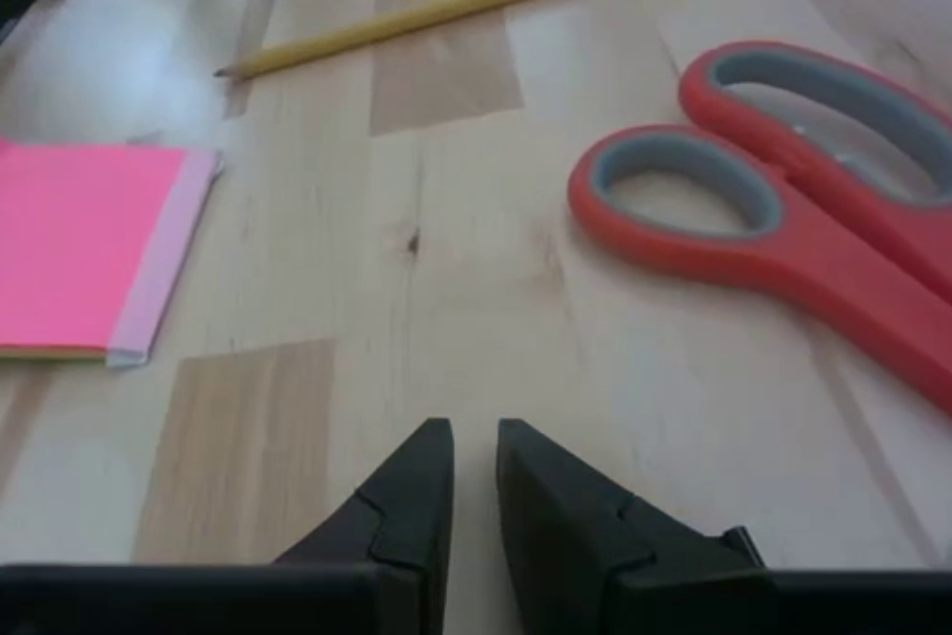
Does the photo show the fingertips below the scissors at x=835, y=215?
yes

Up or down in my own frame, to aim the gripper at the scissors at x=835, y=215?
up

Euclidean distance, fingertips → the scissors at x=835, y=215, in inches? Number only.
3.4

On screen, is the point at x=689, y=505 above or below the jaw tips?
below

